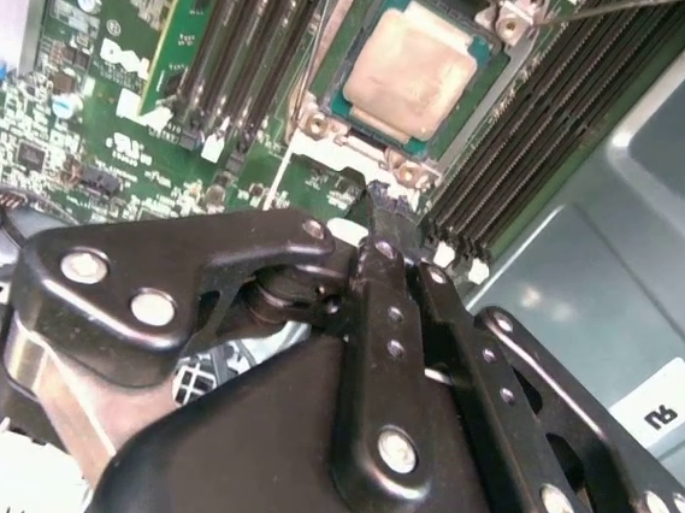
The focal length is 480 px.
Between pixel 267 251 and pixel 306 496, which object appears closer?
pixel 306 496

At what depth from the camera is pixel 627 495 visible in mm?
82

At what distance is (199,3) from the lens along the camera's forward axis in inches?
6.35

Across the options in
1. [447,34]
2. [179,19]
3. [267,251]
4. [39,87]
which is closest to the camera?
[267,251]

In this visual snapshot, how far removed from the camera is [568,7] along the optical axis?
0.582 ft

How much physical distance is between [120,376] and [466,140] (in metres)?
0.180

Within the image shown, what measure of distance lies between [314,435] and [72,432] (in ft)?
0.104

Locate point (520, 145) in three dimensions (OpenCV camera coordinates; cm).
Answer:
(7.8, -4.9, 20.6)

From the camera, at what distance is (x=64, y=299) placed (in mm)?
62

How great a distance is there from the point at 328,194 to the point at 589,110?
119mm

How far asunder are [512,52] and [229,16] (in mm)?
111

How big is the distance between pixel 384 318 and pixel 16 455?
212mm

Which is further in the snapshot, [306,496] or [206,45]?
[206,45]

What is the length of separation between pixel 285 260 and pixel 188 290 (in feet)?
0.097

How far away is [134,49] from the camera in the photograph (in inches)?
7.45

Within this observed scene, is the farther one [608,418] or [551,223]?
[551,223]

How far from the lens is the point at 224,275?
0.294 feet

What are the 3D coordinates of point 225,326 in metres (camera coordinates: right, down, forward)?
(-0.025, 0.015, 0.105)

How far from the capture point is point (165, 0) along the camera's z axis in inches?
7.04

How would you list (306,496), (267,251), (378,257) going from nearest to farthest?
(306,496) → (267,251) → (378,257)

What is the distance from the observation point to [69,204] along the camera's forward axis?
231mm

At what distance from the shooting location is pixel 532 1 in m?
0.177

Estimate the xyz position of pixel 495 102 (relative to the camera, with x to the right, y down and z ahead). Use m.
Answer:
(0.065, -0.065, 0.199)
